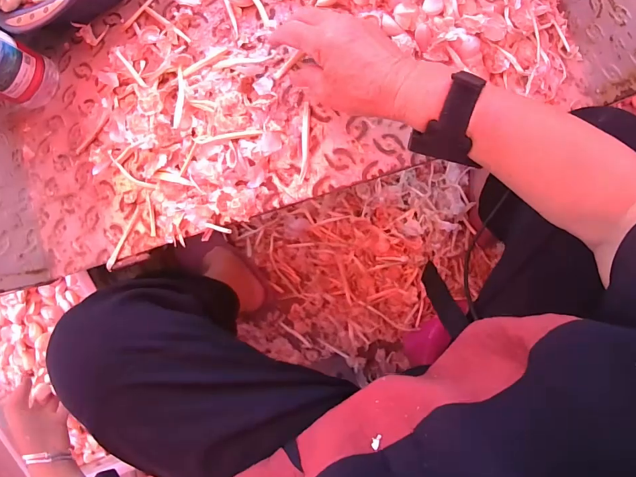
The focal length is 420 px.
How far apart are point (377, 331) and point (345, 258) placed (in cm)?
15.1

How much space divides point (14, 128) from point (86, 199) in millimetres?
147

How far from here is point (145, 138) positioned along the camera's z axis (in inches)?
14.93

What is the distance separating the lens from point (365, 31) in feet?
0.95

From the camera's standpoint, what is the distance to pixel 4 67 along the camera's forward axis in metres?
0.29

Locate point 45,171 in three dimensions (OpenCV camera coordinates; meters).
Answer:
(-0.314, -0.071, 0.398)

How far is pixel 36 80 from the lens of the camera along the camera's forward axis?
348mm

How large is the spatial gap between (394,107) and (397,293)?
17.08 inches

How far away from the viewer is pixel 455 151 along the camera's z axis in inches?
11.74

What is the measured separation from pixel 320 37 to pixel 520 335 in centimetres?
25.7

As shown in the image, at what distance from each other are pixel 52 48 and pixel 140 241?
0.29 metres

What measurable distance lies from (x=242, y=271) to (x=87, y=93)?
39.5 cm

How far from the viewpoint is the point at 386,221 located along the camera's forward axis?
0.65 meters

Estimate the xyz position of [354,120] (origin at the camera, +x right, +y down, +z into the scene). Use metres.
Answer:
(0.036, -0.112, 0.382)

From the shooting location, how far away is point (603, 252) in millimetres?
248

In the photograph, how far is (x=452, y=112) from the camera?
0.877ft

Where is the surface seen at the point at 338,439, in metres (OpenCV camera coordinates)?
(0.017, 0.158, 0.297)

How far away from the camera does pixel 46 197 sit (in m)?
0.40
